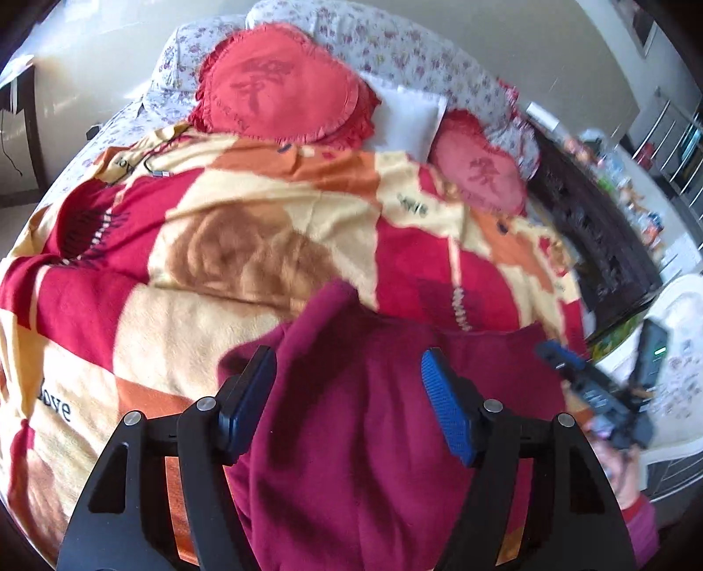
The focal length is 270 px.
For my depth test, please say which of the patterned blanket at pixel (184, 307) and the heart cushions at pixel (281, 96) is the farther object.
Options: the heart cushions | the patterned blanket
the heart cushions
Who's closer to the camera, pixel (413, 426) or pixel (329, 464)?
Options: pixel (329, 464) | pixel (413, 426)
pixel (329, 464)
In this picture, how far from the camera is pixel (513, 114)?
Options: 0.72 m | 0.43 m
0.72 m
From the camera's point of view, how much farther is pixel (368, 106) than the maroon garment at pixel (360, 421)?
Options: 0.59 m | 0.29 m
0.29 m
Please tell me the depth of pixel (549, 213) as seen from the camera.
Options: 0.37 m | 0.95 m | 0.59 m
0.95 m
Which is nearer to the camera, would you say: pixel (504, 102) or pixel (177, 400)?
Options: pixel (504, 102) | pixel (177, 400)
pixel (177, 400)
What distance is there between the maroon garment at pixel (360, 421) and the heart cushions at pixel (281, 96)?
Options: 0.54 m | 1.33 m | 0.85 m
0.54 m
